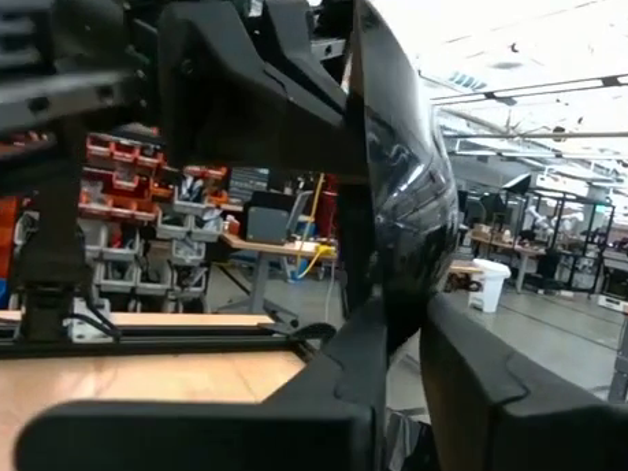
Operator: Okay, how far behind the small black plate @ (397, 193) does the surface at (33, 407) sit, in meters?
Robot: 0.40
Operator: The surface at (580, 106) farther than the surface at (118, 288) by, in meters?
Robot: 2.37
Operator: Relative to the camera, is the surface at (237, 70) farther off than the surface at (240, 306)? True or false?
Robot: false
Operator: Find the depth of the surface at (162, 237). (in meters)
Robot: 2.26
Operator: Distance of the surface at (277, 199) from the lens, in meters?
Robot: 2.48
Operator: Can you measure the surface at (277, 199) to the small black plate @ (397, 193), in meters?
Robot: 2.40
